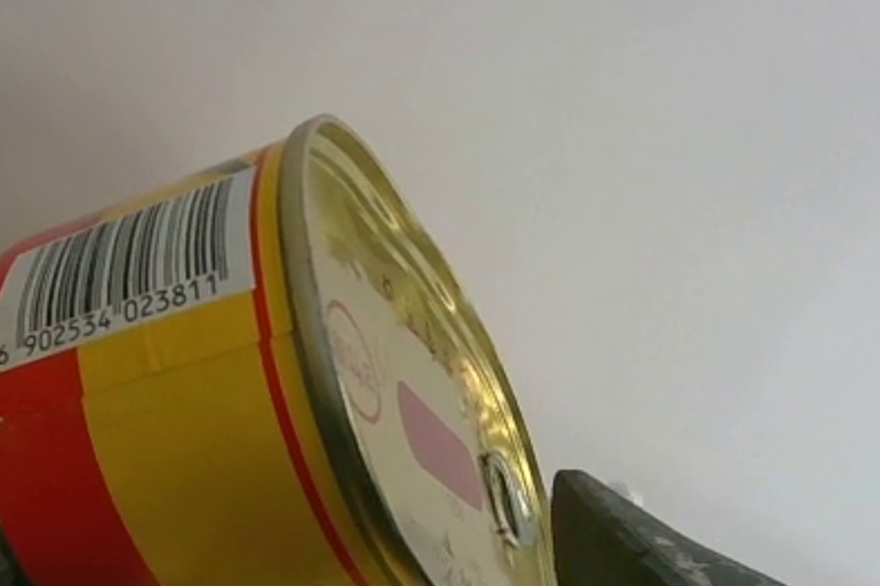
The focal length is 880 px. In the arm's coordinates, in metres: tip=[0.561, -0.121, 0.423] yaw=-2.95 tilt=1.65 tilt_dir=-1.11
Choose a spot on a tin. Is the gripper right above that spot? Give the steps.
Tin: pixel (251, 452)
Going straight down, the gripper lands at: (19, 567)
Error right in the picture ≈ -0.041 m, ignoring height (the point only appears right of the landing spot because of the viewpoint)
Error up in the picture ≈ -0.040 m, ignoring height (the point only appears above the landing spot because of the viewpoint)
Picture right, in the arm's axes = (cos(yaw), sin(yaw)) = (cos(-2.95), sin(-2.95)) = (-0.982, -0.190)
Picture up, in the arm's axes = (-sin(yaw), cos(yaw)) = (0.190, -0.982)
Move = error right · picture right + error up · picture up = -0.041 · (-0.982, -0.190) + (-0.040) · (0.190, -0.982) = (0.033, 0.047) m
Goal = tip + move = (0.561, -0.121) + (0.033, 0.047) = (0.594, -0.074) m
Length of the move = √(0.033² + 0.047²) = 0.057 m
Lined up (within 0.02 m)? 0.057 ≥ 0.02, so no
